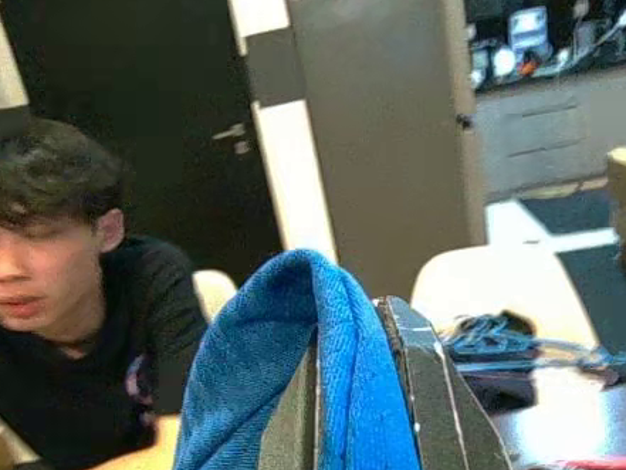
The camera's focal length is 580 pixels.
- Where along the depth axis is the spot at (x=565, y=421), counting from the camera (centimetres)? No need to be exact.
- about 66 centimetres
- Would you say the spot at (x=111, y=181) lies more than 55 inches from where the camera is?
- no
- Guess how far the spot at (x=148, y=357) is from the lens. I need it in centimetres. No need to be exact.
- about 78 centimetres
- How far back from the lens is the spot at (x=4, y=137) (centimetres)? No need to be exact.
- about 63 centimetres
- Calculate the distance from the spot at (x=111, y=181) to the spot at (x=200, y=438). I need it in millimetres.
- about 616 millimetres
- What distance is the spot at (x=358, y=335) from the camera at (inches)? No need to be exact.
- about 3 inches
